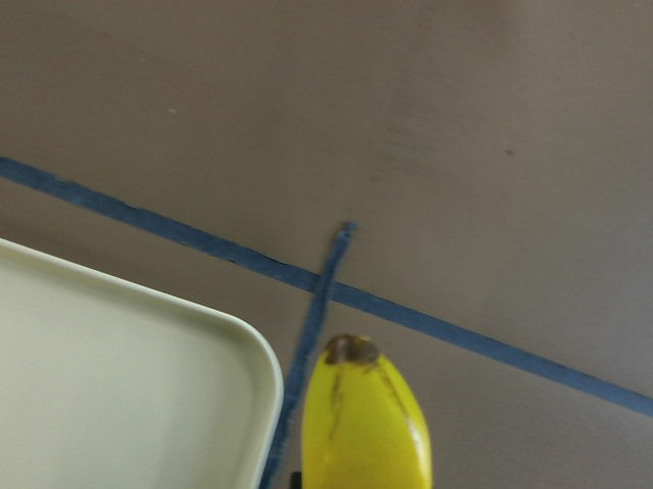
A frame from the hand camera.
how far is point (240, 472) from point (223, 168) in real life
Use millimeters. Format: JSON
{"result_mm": 147}

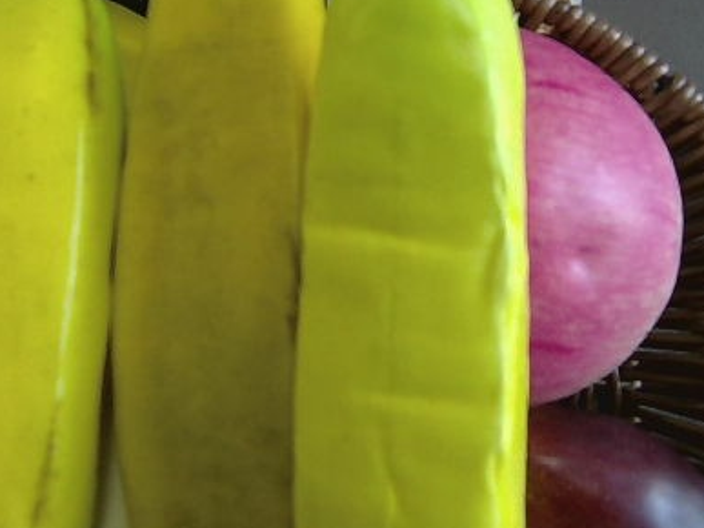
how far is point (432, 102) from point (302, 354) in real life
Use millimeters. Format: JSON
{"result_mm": 40}

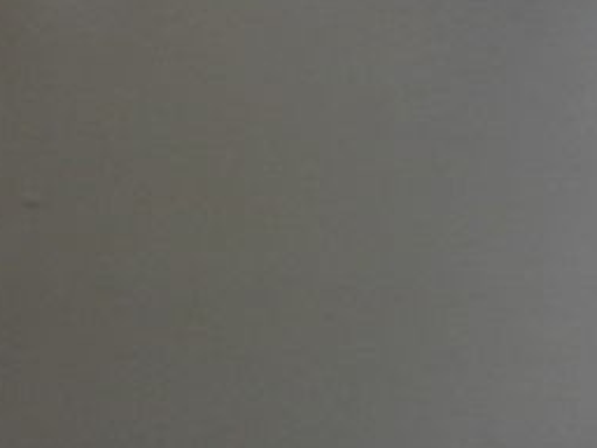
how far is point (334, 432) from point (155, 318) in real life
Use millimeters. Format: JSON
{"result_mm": 81}

